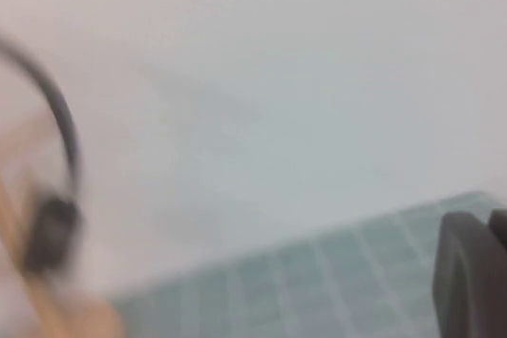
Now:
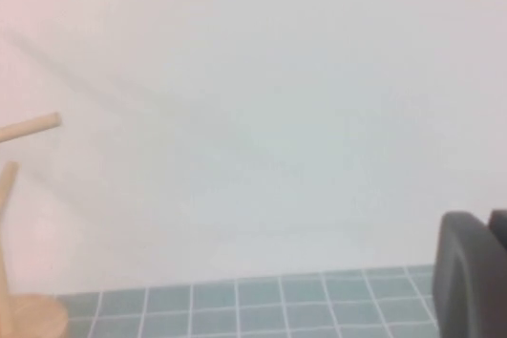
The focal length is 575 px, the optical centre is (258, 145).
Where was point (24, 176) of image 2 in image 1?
[97, 247]
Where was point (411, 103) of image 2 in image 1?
[424, 47]
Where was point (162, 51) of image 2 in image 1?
[172, 91]
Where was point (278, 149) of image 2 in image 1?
[313, 139]
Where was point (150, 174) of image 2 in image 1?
[205, 205]
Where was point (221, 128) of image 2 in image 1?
[252, 140]
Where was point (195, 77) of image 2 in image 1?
[211, 103]
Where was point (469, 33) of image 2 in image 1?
out of view
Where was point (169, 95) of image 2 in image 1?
[194, 128]
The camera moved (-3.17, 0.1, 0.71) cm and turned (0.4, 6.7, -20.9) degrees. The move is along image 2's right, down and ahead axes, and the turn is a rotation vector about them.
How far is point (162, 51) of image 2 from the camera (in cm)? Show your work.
In image 1: (172, 91)
Lens distortion: small
Without the rotation = (172, 91) rotated by (-0.4, -6.7, 20.9) degrees = (128, 54)
Disparity in x = 128 - 162 = -34 px
Pixels from centre = 128 - 258 = -130 px
Depth = (focal length * move right - pixels from centre * move ahead) / disparity = (575 * (-3.17) - (-130) * 0.71) / (-34) = (-1822.75 - (-92.3)) / (-34) = -1730.45 / (-34) = 50.9 cm
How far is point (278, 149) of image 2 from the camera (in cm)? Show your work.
In image 1: (313, 139)
Lens distortion: small
Without the rotation = (313, 139) rotated by (-0.4, -6.7, 20.9) degrees = (245, 151)
Disparity in x = 245 - 278 = -33 px
Pixels from centre = 245 - 258 = -13 px
Depth = (focal length * move right - pixels from centre * move ahead) / disparity = (575 * (-3.17) - (-13) * 0.71) / (-33) = (-1822.75 - (-9.23)) / (-33) = -1813.52 / (-33) = 55.0 cm
